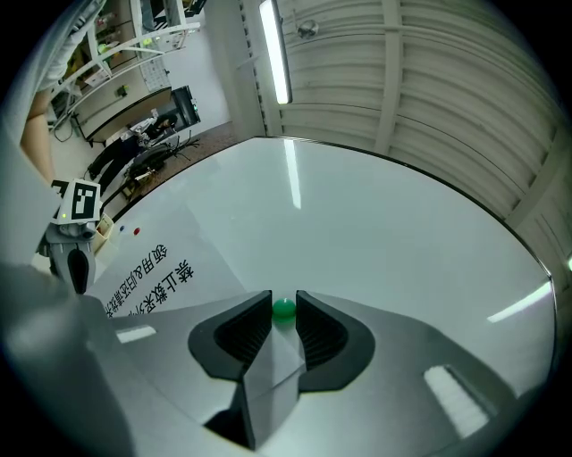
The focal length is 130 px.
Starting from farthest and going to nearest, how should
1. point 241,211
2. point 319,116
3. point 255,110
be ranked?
point 255,110 → point 319,116 → point 241,211

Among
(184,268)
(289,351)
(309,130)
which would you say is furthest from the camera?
(309,130)

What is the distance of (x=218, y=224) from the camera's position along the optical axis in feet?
0.588

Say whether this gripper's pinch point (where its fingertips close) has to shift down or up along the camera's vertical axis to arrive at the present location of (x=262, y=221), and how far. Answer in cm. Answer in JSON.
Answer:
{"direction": "up", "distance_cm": 6.0}

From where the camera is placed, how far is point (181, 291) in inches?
4.63

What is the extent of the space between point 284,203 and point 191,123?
6.430 m

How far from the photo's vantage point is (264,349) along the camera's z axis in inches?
3.75

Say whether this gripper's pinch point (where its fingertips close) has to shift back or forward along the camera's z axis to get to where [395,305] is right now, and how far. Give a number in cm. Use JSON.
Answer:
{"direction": "back", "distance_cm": 2.2}

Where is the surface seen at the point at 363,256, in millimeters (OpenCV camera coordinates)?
(76, 29, 121)

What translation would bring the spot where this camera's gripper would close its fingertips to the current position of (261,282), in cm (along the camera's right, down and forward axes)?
(-1.7, 0.0, 1.7)

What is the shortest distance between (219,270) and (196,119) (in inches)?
256.18

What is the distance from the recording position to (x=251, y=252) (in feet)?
0.470

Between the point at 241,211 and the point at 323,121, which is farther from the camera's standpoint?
the point at 323,121

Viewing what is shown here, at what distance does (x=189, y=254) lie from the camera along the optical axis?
0.500 ft

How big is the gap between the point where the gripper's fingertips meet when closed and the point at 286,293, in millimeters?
14

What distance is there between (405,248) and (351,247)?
6.2 centimetres

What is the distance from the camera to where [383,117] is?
811 millimetres

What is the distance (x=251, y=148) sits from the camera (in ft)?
1.386

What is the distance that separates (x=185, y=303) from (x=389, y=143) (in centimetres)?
164.9

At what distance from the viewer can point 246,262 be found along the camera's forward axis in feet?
0.448

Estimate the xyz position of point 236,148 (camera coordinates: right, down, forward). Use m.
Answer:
(-0.193, -0.306, 0.466)

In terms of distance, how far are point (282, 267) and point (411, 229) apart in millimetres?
160

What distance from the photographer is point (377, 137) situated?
955 mm

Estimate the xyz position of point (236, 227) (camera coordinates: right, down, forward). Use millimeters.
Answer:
(-65, 0, 170)

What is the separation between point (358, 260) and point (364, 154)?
0.292 metres

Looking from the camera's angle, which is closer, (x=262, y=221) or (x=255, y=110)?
(x=262, y=221)

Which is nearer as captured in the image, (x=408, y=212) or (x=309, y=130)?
(x=408, y=212)
